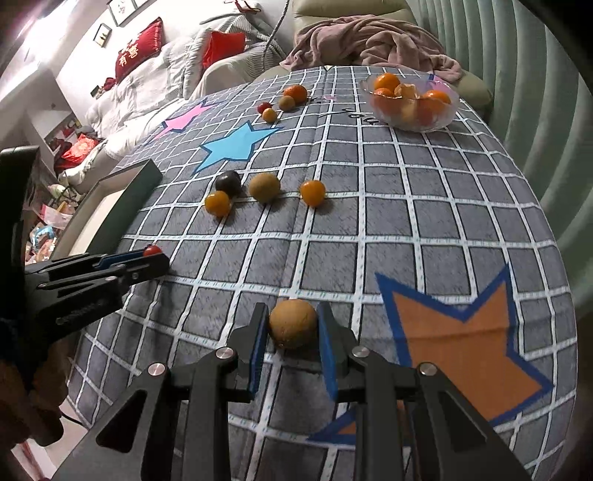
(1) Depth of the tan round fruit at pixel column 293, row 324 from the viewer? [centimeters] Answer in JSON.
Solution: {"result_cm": 10.6}
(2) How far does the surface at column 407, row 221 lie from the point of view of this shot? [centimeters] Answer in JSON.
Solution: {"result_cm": 15.0}
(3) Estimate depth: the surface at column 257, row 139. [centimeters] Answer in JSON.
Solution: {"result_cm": 27.0}
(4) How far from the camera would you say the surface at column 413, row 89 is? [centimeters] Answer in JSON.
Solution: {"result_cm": 17.4}
